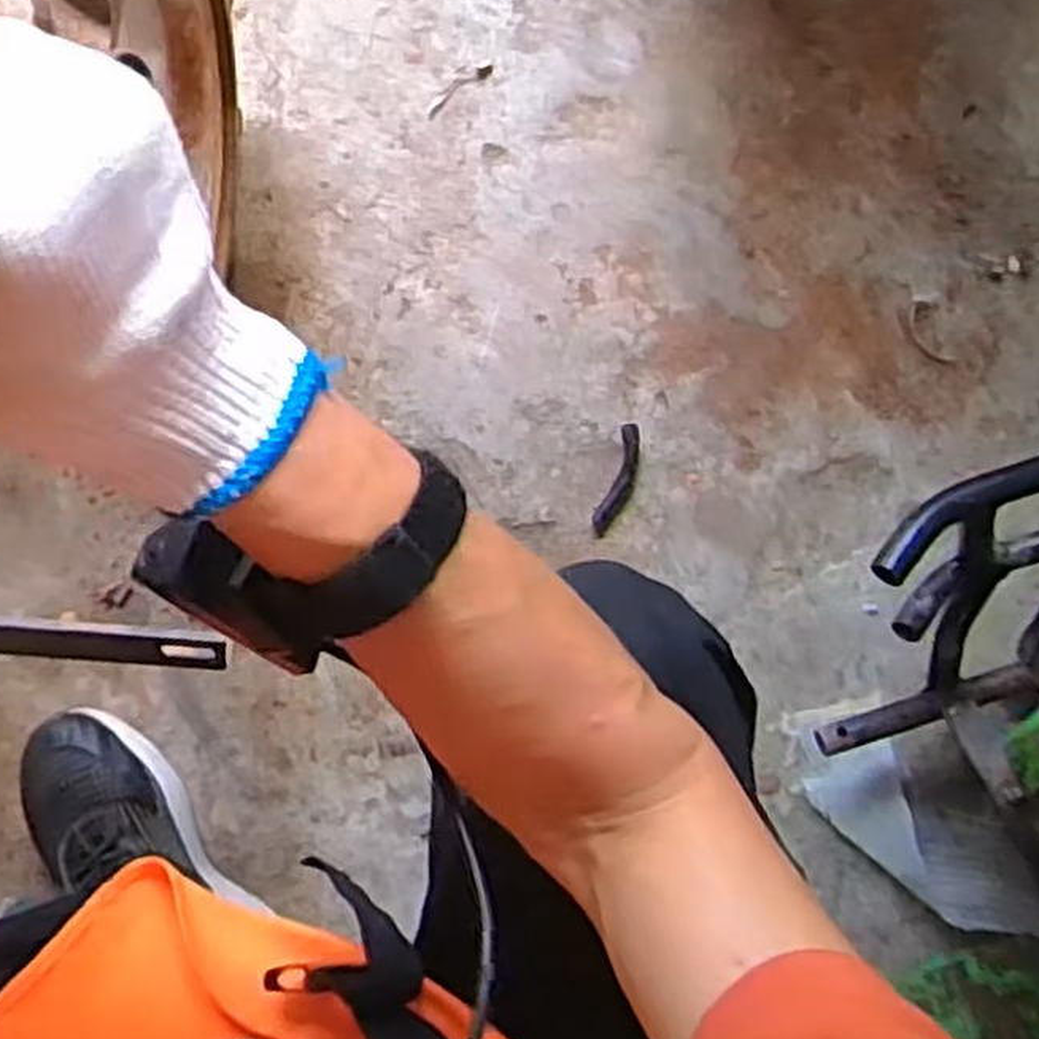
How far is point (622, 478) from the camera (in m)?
0.956
